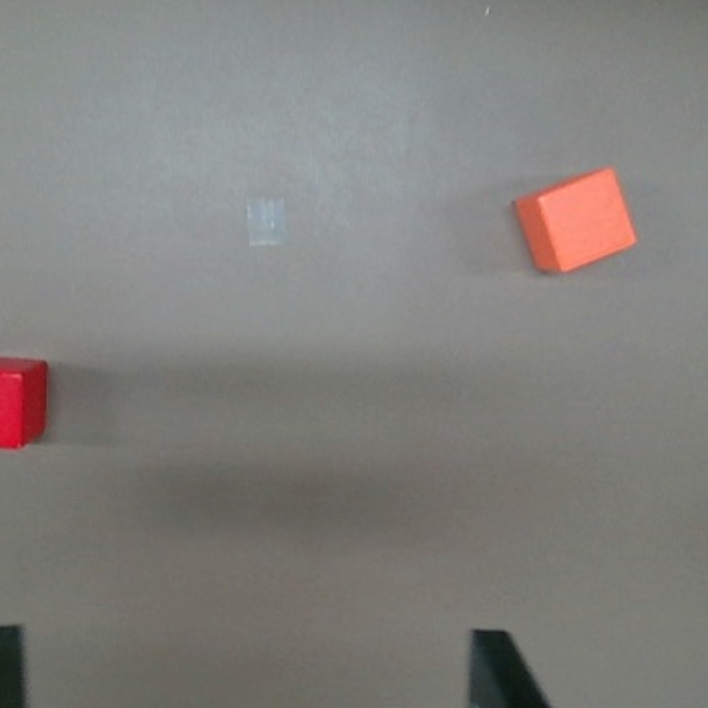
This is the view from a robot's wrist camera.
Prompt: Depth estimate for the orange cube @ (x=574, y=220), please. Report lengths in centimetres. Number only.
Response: 47.1

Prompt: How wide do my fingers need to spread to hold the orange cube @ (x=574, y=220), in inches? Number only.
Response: 2.4

